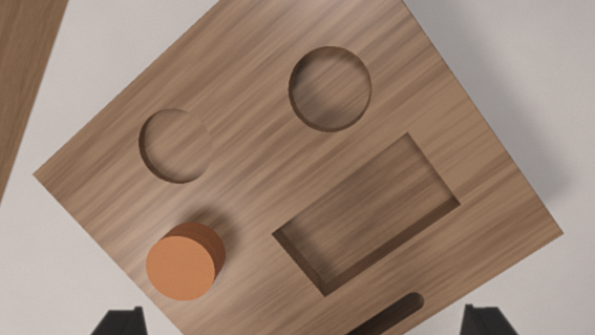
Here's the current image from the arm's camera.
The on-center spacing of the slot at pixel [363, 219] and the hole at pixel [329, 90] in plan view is 6.5 centimeters.
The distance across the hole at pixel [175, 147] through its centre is 3.7 centimeters.
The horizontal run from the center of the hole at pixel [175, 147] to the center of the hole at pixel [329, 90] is 8.0 centimeters.
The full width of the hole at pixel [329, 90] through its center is 3.9 centimeters.
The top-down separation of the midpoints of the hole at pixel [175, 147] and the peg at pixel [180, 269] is 5.6 centimeters.
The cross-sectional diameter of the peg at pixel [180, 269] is 3.4 centimeters.
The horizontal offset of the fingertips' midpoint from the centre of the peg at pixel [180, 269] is 8.1 centimeters.
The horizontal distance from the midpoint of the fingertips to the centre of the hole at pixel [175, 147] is 7.6 centimeters.
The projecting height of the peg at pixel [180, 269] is 2.1 centimeters.
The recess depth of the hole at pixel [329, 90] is 1.9 centimeters.
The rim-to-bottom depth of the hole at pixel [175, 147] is 0.7 centimeters.
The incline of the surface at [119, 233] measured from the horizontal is 0 deg.
